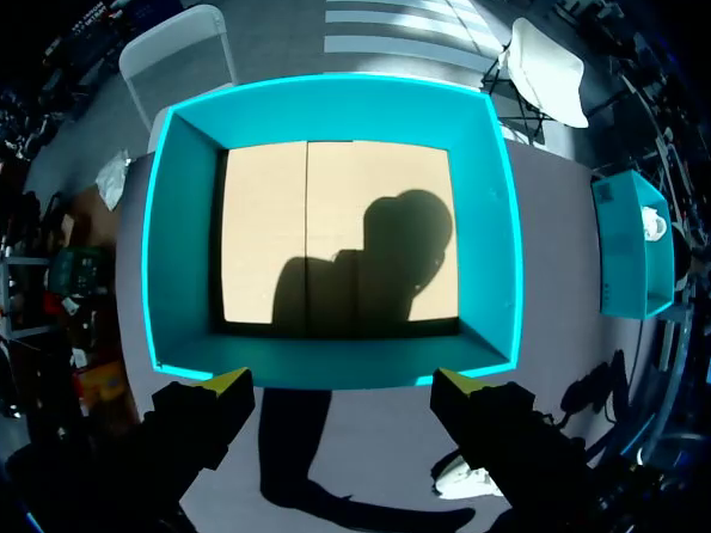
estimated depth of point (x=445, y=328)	34 cm
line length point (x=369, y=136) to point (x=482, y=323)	29 cm
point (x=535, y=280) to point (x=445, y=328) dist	20 cm
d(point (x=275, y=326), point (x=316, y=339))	6 cm
